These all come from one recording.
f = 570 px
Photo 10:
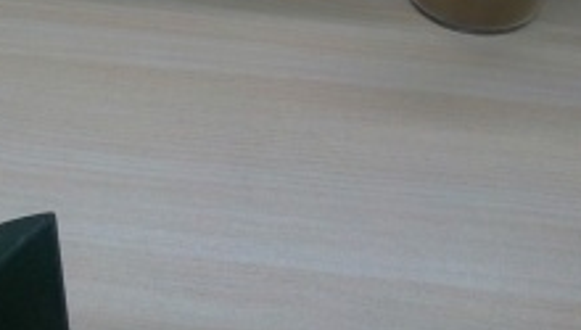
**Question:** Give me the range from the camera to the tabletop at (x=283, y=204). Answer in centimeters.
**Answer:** The camera is 18.8 centimetres from the tabletop at (x=283, y=204).

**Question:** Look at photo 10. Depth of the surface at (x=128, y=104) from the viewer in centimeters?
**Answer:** Roughly 21.6 centimetres.

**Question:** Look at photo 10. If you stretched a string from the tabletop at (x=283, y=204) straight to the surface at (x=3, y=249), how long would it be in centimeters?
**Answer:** It's about 12.0 centimetres.

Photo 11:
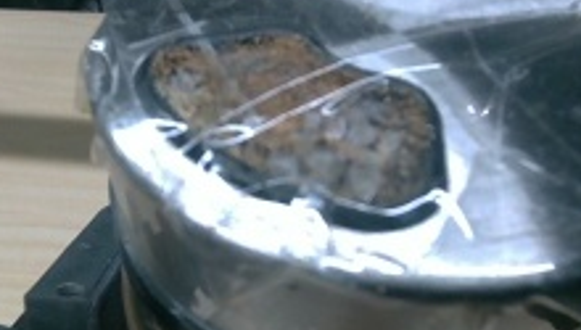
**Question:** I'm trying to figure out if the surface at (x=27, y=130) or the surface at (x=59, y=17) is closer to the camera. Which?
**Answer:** The closer one is the surface at (x=27, y=130).

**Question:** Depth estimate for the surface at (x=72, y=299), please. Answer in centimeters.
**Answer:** Approximately 7.0 centimetres.

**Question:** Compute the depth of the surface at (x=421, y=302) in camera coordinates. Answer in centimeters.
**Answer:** Depth: 5.0 centimetres.

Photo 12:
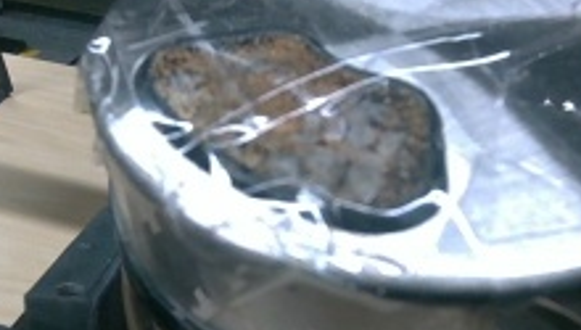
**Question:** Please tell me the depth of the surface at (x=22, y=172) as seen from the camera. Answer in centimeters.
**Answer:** 38.9 centimetres, roughly.

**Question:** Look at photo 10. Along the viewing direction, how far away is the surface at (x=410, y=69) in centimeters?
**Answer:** About 23.1 centimetres.

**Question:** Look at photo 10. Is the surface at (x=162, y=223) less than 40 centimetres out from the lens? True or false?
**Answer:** true

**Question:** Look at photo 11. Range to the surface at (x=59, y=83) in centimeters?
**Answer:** About 36.0 centimetres.

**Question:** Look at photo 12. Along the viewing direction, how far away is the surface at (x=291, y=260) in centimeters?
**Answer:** Estimated at 5.0 centimetres.

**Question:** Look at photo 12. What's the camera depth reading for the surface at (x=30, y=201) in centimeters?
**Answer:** It's about 36.9 centimetres away.

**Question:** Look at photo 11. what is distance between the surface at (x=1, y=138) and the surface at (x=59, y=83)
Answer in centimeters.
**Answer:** It's about 5.9 centimetres.

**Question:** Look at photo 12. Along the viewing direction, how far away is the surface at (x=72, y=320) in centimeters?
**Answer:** The depth is 6.9 centimetres.

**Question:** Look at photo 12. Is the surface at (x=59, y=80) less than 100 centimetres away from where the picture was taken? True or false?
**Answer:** true

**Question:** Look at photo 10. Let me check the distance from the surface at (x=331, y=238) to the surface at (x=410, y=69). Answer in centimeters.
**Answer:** Around 8.6 centimetres.

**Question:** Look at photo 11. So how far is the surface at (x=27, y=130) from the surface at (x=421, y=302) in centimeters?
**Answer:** roughly 31.6 centimetres

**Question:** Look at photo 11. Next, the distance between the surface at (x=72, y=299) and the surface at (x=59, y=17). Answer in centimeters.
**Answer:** approx 41.0 centimetres

